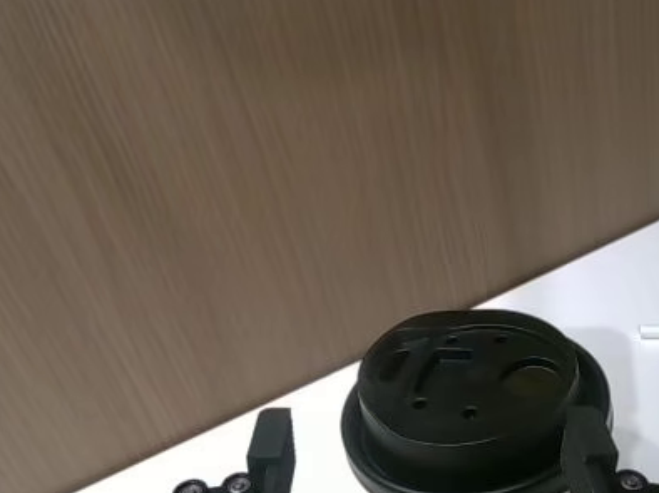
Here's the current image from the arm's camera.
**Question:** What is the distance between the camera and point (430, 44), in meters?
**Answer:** 0.374 meters

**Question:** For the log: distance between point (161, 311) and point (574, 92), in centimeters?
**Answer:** 28.8 centimeters

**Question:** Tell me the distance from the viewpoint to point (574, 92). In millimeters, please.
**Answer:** 417 millimeters

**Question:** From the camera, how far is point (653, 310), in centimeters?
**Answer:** 36.5 centimeters

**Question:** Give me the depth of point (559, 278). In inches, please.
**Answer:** 17.3 inches

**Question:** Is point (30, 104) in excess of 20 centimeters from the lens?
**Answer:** Yes

